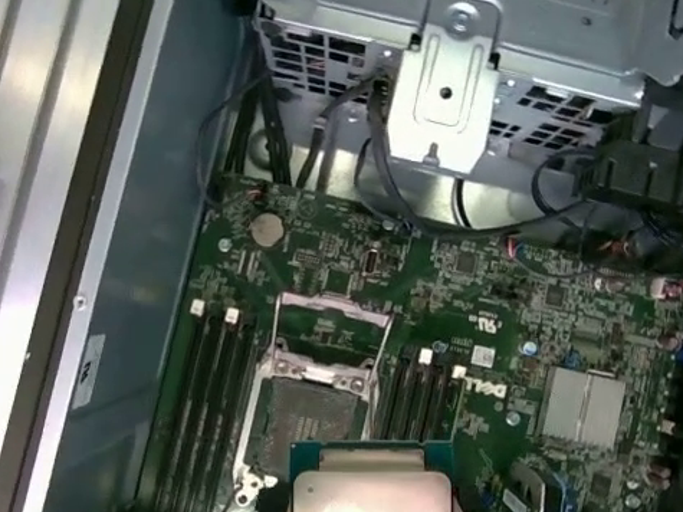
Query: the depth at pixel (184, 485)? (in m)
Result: 0.332 meters.
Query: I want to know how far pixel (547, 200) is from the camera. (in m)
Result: 0.370 meters.
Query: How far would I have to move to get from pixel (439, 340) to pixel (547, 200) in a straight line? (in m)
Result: 0.116 meters.
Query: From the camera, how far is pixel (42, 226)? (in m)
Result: 0.369 meters.
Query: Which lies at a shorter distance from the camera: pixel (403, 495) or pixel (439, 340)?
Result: Pixel (403, 495).
